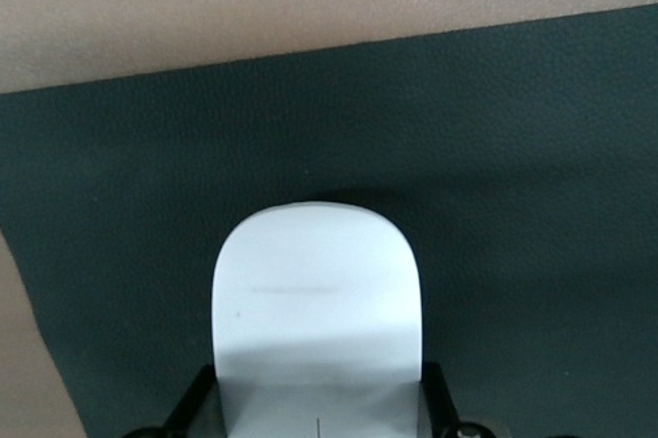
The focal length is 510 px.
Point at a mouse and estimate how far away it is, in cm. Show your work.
Position in the image: (316, 306)
Edges: (213, 352), (421, 352)
Size in the image = 421 - 213 = 208 px
True size: about 6.0 cm
Distance = focal length * true size / size in the image = 510 * 6.0 / 208 = 14.7 cm
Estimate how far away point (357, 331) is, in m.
0.143
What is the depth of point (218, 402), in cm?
14.8
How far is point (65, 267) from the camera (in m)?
0.160
